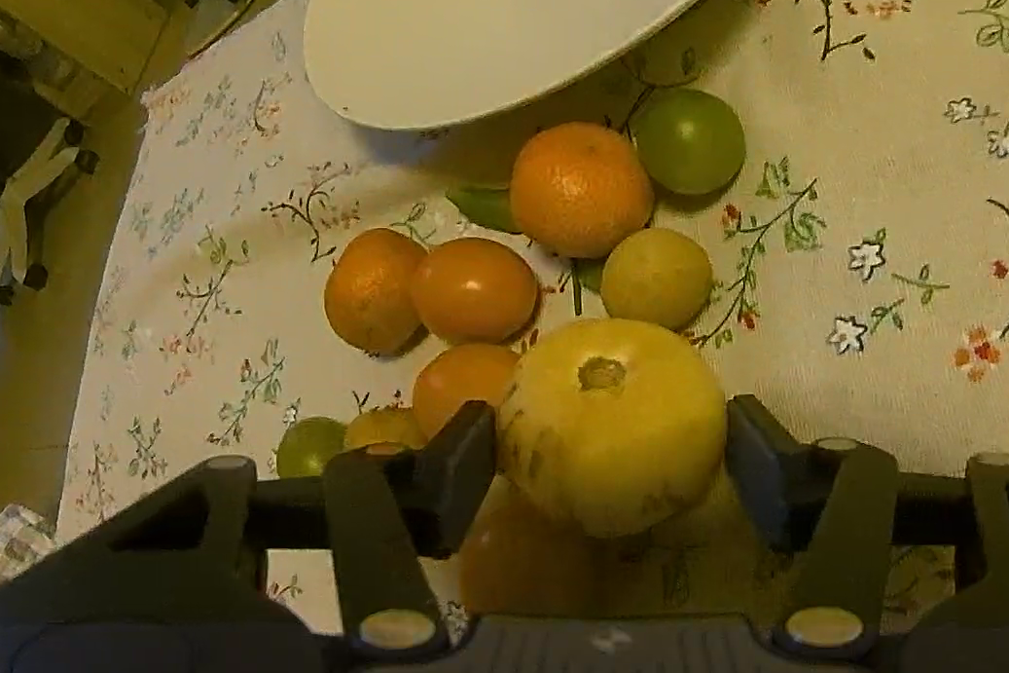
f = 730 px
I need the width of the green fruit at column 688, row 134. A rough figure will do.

27 millimetres

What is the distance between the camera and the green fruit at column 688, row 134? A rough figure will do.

179 millimetres

